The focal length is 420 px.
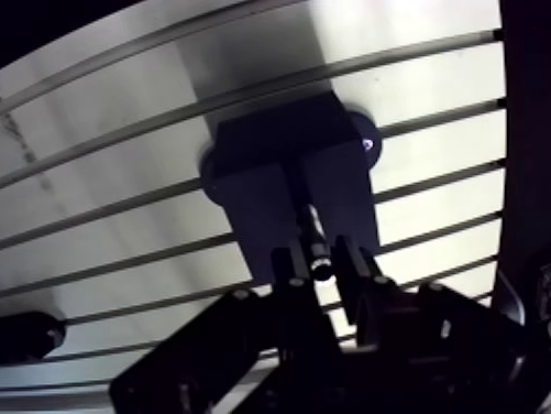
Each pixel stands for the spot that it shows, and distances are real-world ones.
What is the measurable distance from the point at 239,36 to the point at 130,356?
31.4cm

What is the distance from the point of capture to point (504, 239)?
5.437ft

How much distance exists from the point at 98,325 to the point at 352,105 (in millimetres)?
288

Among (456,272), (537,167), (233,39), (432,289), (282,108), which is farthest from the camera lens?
(537,167)

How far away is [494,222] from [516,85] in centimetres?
122.8

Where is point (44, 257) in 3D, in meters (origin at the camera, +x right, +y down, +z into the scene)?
(-0.186, 0.041, 0.303)

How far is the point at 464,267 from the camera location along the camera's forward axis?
35.2cm

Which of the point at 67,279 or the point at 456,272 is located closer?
the point at 67,279

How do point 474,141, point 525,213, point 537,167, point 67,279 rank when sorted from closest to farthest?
point 474,141 → point 67,279 → point 537,167 → point 525,213

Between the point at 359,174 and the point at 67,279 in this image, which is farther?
the point at 67,279

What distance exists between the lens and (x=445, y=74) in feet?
0.816

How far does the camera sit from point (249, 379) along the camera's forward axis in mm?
405

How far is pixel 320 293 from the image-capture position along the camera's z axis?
349 mm

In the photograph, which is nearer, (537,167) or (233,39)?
(233,39)

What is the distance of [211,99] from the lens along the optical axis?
252mm

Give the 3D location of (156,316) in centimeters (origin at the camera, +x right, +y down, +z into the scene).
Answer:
(-10.3, 9.6, 35.0)

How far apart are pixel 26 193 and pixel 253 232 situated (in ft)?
0.584

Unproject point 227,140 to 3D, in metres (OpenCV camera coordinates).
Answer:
(-0.027, -0.037, 0.231)

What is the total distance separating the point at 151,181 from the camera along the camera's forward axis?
0.274 metres

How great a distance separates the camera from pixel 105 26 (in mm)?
214

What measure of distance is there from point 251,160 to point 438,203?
6.71 inches

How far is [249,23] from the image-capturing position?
8.81 inches

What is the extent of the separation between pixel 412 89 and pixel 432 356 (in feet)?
0.659
